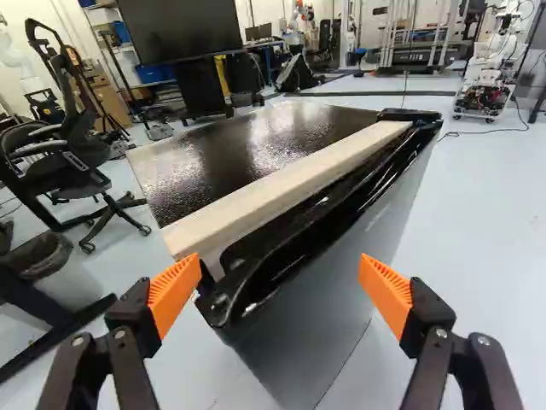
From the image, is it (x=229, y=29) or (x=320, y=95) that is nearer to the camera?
(x=229, y=29)

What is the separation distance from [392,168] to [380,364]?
779 millimetres

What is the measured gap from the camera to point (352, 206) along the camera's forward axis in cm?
24.6

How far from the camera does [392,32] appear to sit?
5.210m

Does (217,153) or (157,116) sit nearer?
(217,153)

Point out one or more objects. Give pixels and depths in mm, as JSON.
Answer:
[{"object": "office chair", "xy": [64, 162], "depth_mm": 1069}]

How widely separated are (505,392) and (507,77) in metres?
3.399

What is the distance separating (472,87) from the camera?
87.74 inches

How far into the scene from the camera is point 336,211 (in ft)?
0.761

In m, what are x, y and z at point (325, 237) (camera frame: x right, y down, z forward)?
(0.047, 0.025, 0.219)

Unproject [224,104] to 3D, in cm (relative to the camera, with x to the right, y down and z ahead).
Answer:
(-104.1, -199.7, 371.2)

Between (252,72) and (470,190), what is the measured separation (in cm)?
394.9

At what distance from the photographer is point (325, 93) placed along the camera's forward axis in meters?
4.245

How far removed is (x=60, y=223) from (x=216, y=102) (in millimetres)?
2989

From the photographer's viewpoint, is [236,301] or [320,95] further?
[320,95]

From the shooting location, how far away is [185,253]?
0.615 feet

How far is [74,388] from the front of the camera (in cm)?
7.9

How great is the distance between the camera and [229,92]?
4.098 m
